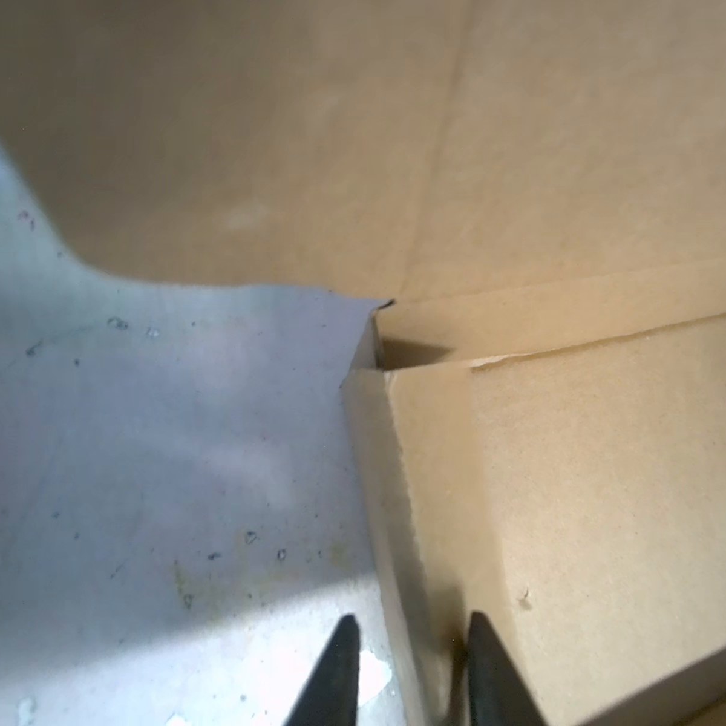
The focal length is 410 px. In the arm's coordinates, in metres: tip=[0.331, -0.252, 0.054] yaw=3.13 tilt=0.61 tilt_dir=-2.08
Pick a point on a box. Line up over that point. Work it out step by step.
Box: at (652, 525)
Going straight down, the gripper lands at: (405, 632)
Gap right in the image ≈ 0.113 m
Gap up in the image ≈ 0.007 m
Image right, in the arm's axes = (cos(yaw), sin(yaw)) = (cos(3.13), sin(3.13)) = (-1.000, 0.012)
Image up, in the arm's axes = (-sin(yaw), cos(yaw)) = (-0.012, -1.000)
Move = gap right × image right + gap up × image up = 0.113 × (-1.000, 0.012) + 0.007 × (-0.012, -1.000) = (-0.113, -0.006) m
Target = tip + move = (0.331, -0.252) + (-0.113, -0.006) = (0.218, -0.258) m
Distance to move = √((-0.113)² + (-0.006)²) = 0.113 m
Lined up before the move (within 0.02 m)? 0.113 ≥ 0.02, so no
